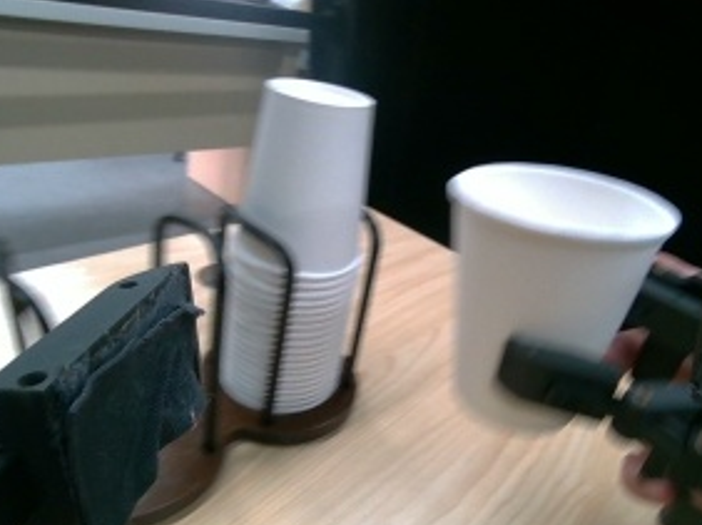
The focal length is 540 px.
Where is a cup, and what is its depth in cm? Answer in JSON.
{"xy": [558, 279], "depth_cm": 17.7}
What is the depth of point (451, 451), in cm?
34.9
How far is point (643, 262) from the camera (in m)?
0.18
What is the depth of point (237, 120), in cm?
172.2
